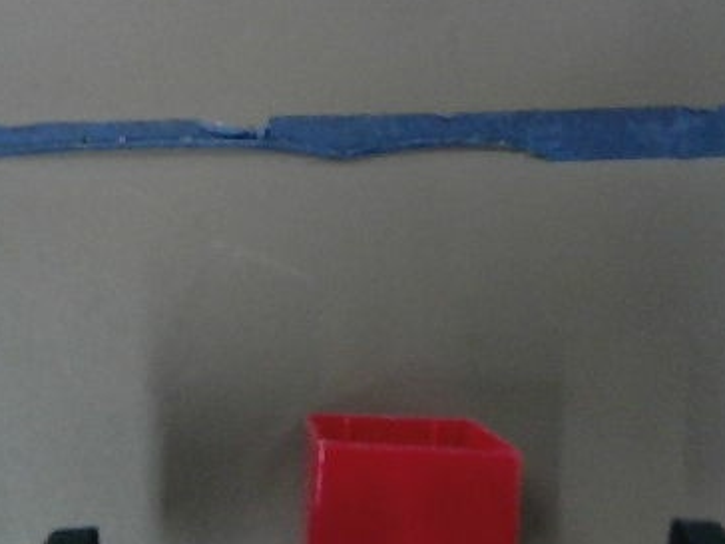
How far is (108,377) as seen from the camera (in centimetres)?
16.6

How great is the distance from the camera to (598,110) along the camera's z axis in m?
0.175

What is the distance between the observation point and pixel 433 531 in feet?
0.462

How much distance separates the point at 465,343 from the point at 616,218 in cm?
3.7

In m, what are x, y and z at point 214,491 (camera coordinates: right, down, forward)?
(-0.027, 0.039, 0.168)

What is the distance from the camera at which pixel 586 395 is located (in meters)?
0.175

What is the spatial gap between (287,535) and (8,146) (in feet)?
0.284

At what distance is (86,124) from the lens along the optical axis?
165 millimetres

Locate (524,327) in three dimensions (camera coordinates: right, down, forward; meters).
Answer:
(0.030, 0.010, 0.173)

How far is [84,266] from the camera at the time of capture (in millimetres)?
165

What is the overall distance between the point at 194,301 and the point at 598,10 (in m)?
0.094

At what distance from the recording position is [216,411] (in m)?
0.168

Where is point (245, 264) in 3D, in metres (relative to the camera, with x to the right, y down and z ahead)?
(-0.021, -0.001, 0.168)

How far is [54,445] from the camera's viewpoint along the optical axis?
16.5cm

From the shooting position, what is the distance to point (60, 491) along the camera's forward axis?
0.165 meters

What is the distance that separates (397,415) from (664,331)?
0.172ft

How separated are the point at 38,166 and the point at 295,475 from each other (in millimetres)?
73

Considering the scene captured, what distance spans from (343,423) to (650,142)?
7.8cm
